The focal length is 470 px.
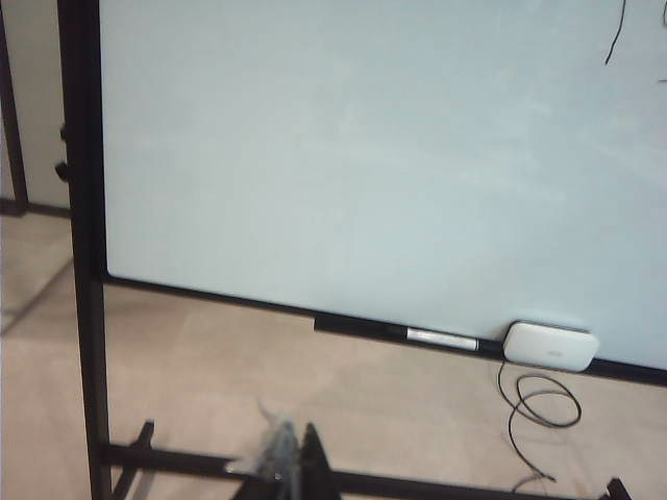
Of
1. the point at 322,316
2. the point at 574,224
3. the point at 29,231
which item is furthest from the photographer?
the point at 29,231

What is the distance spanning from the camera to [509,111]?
0.547 m

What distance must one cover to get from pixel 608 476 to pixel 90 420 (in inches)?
55.72

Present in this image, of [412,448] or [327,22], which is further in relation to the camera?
[412,448]

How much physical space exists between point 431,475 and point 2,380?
1206 mm

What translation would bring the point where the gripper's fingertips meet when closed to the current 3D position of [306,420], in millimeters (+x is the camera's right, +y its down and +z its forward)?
(-94, 455, 1287)

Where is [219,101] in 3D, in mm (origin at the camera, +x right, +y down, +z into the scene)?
(-141, -172, 544)

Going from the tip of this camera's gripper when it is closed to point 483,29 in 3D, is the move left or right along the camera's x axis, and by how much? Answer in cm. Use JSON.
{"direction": "right", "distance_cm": 15.9}

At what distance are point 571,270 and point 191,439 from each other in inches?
41.27

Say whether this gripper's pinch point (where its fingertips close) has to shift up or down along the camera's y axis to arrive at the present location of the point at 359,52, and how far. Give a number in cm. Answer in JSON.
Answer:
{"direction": "up", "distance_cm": 25.5}

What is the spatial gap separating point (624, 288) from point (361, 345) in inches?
45.23

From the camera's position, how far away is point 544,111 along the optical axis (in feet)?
1.796

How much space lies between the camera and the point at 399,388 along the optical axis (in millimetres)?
1569

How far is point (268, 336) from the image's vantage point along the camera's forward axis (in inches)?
65.74

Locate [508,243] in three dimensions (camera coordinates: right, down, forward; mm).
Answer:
(220, -11, 630)

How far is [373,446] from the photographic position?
53.02 inches

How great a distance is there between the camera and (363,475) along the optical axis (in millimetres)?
865

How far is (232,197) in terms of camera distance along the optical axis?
0.601 meters

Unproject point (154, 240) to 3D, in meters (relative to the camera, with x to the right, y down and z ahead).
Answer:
(-0.250, -0.015, 0.631)

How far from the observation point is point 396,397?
1527 mm

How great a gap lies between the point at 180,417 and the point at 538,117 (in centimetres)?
118.6

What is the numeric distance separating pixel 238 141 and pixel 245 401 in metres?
1.024

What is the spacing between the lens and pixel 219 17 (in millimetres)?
502

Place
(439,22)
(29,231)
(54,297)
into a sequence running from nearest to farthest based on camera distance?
(439,22), (54,297), (29,231)

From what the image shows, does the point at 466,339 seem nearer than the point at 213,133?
No

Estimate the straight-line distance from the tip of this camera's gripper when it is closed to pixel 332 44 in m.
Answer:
0.494

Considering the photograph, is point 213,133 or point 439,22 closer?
point 439,22
